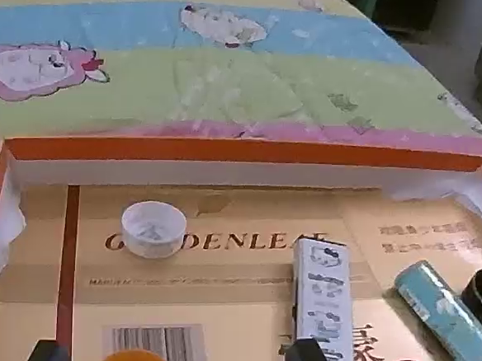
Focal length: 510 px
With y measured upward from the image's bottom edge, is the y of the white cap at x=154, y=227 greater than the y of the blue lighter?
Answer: Yes.
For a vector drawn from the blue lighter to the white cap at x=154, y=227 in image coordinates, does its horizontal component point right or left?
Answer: Left.
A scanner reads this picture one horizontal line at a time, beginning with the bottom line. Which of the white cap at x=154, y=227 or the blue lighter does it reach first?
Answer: The blue lighter.
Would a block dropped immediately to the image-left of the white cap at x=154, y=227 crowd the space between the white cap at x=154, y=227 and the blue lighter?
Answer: No.
